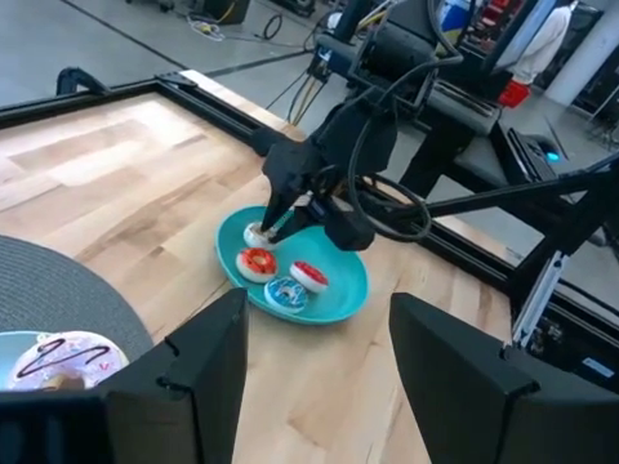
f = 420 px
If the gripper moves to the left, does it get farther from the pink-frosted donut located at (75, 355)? No
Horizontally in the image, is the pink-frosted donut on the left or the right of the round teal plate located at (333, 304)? Left
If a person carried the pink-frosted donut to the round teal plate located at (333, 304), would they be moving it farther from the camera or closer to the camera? Farther
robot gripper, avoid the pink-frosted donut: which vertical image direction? Up
